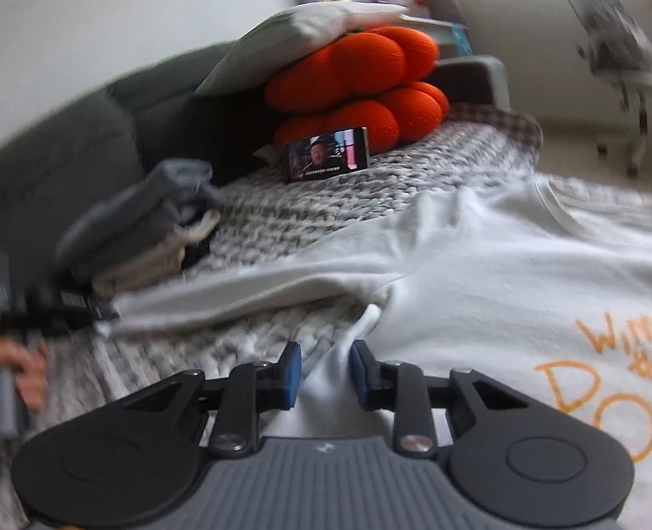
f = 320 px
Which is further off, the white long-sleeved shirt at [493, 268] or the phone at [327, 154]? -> My answer is the phone.
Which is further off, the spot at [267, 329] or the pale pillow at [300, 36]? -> My answer is the pale pillow at [300, 36].
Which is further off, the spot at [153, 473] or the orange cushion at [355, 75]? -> My answer is the orange cushion at [355, 75].
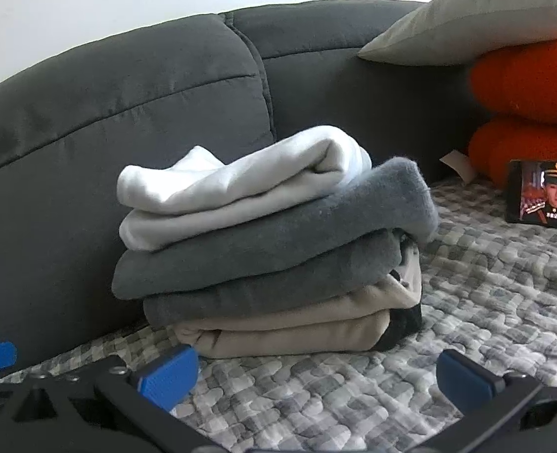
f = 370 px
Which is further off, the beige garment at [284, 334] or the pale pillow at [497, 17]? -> My answer is the pale pillow.
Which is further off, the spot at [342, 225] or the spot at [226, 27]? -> My answer is the spot at [226, 27].
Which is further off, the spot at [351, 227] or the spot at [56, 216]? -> My answer is the spot at [56, 216].
